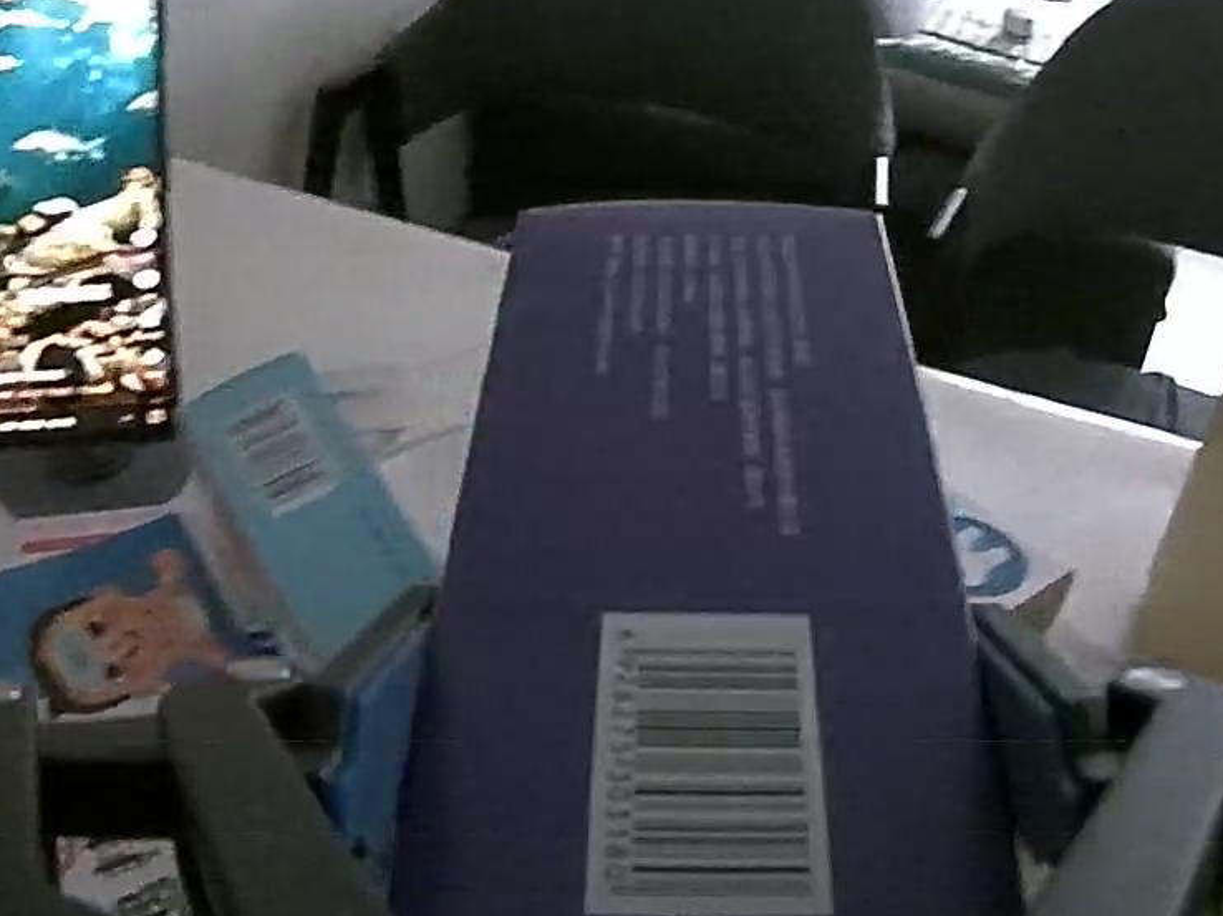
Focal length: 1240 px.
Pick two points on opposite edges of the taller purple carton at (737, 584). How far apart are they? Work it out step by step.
True size: about 5.3 cm
Edge pixels: (442, 587), (959, 583)
Size in pixels = sqrt((959 - 442)^2 + (587 - 583)^2) = 517 px
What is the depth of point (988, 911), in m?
0.097
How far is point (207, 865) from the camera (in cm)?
7.0
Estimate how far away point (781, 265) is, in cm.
16.5
